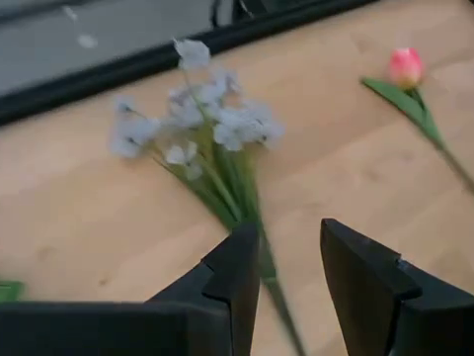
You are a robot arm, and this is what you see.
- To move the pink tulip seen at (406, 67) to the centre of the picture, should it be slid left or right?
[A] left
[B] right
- [A] left
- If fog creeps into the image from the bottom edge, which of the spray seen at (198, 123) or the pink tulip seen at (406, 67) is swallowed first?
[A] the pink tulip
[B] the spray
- [B] the spray
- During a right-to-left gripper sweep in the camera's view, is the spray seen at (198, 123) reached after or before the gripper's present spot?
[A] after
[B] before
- [A] after
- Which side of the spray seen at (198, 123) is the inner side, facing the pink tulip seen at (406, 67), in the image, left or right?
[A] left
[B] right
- [B] right
